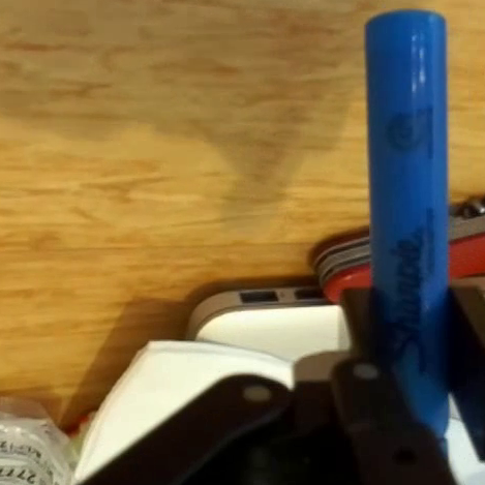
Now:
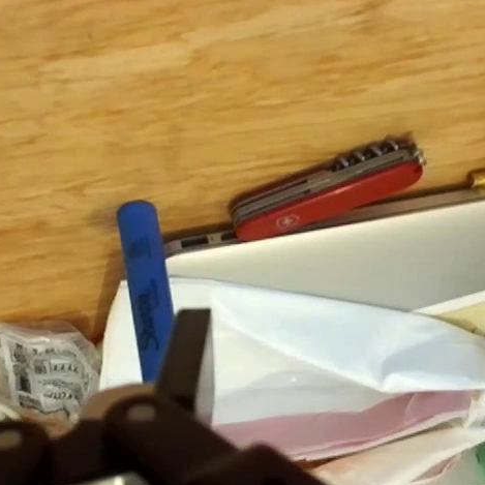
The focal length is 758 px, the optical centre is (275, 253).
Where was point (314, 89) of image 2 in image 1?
[484, 93]
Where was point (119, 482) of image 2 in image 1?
moved
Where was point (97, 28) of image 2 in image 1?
out of view
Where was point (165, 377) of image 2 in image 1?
on the gripper
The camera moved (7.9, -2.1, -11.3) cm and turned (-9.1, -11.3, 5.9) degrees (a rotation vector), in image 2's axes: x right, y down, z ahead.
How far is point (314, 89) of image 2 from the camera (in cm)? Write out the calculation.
Same point in image 1: (484, 93)
Lens distortion: small
Without the rotation = (484, 93) rotated by (9.1, 11.3, -5.9) degrees = (646, -89)
Parallax in x = 646 - 314 = 332 px
Pixels from centre = 646 - 275 = 371 px
Depth = (focal length × move right - pixels from centre × move ahead) / parallax = (758 × 7.9 - 371 × (-11.3)) / 332 = (5988.2 - (-4192.3)) / 332 = 10180.5 / 332 = 30.7 cm
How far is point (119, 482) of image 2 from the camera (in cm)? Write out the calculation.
Same point in image 1: it moved, so can't triangulate
Estimated depth ≈ 11.3 cm
